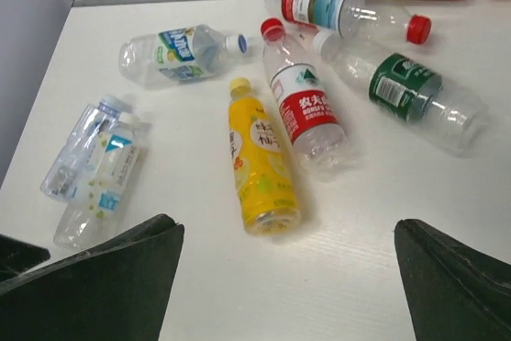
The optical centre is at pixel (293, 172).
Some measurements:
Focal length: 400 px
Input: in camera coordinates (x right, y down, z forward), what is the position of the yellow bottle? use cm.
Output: (-3.4, 0.5, 45.0)
